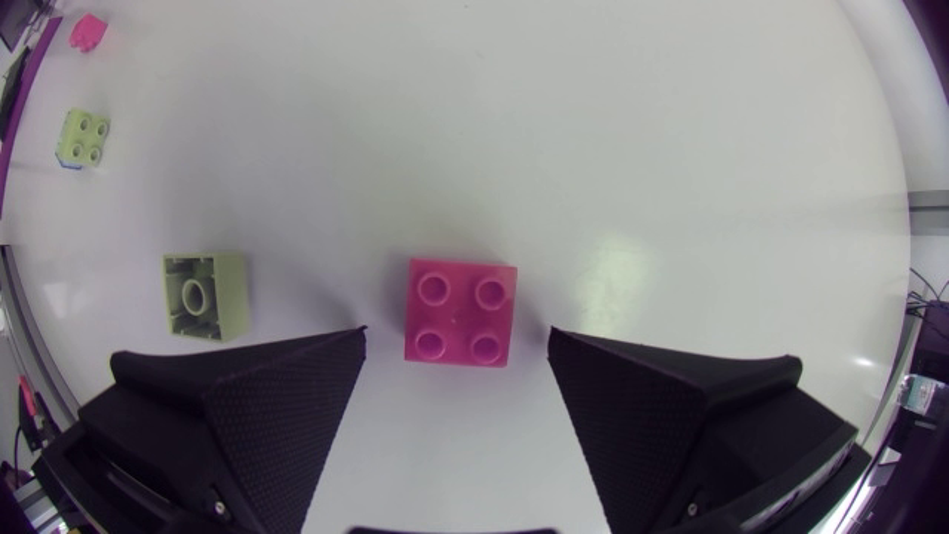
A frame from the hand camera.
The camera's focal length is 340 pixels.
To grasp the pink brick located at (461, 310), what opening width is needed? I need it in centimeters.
Around 3.1 cm, I'd say.
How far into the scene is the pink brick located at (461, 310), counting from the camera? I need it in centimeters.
It's about 9.7 cm away.
